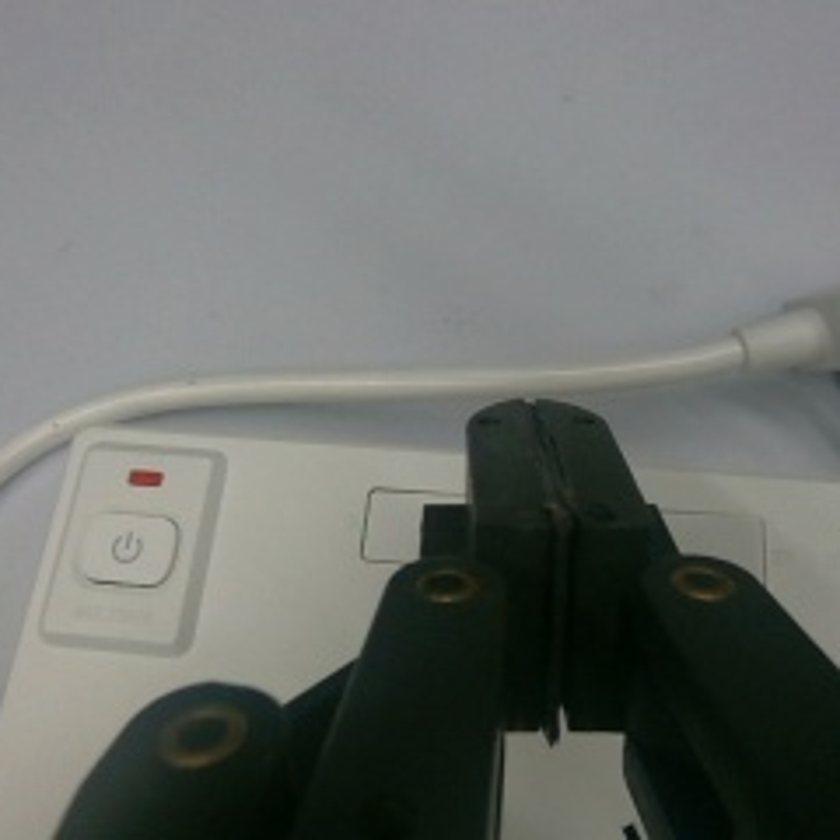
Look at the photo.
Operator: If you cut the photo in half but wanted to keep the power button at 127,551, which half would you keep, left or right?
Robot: Left.
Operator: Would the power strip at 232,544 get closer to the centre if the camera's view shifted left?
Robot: Yes.
